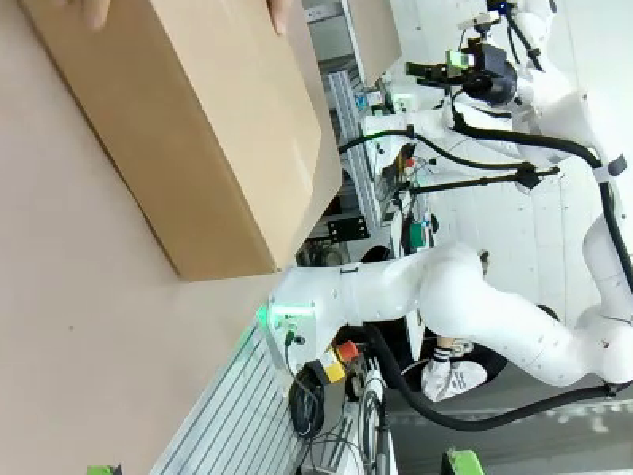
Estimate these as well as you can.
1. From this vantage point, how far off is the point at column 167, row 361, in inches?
It's roughly 20.2 in from the lens.
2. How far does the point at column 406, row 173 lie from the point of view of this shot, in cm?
Looks like 250.4 cm.
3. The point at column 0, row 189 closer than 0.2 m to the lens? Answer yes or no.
No
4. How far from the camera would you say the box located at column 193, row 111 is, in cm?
Roughly 41.8 cm from the viewpoint.
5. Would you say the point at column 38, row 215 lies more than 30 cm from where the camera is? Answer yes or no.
Yes
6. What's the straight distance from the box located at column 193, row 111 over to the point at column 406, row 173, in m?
Roughly 2.150 m.
